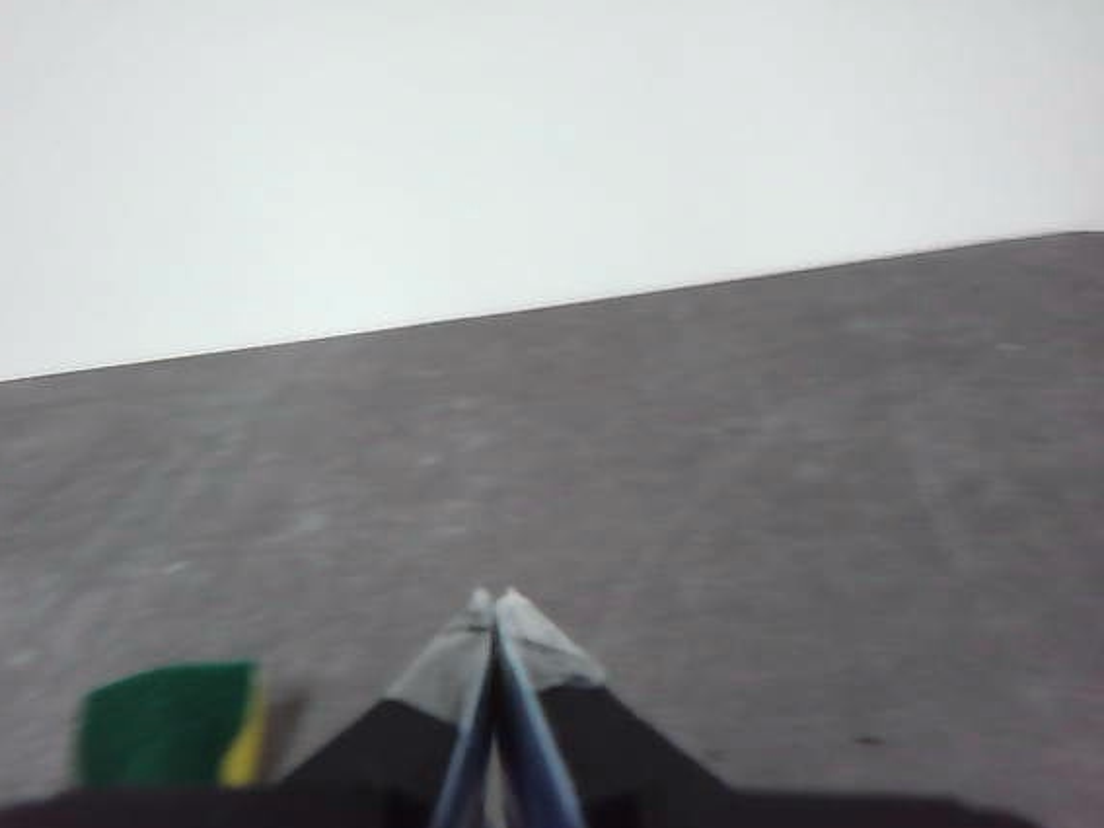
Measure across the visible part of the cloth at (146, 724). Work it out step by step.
True span ≈ 6.8 cm
Endpoints: (77, 726), (266, 723)
Span in the image = √((266 − 77)² + (726 − 723)²) = 189 px
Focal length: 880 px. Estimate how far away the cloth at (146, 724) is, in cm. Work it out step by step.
Distance = focal length × true span / span in the image = 880 × 6.8 / 189 = 31.7 cm
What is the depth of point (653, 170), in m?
0.732
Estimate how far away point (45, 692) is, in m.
0.399
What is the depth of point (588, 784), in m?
0.080
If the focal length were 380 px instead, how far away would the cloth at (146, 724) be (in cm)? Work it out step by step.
Distance = focal length × true span / span in the image = 380 × 6.8 / 189 = 13.7 cm
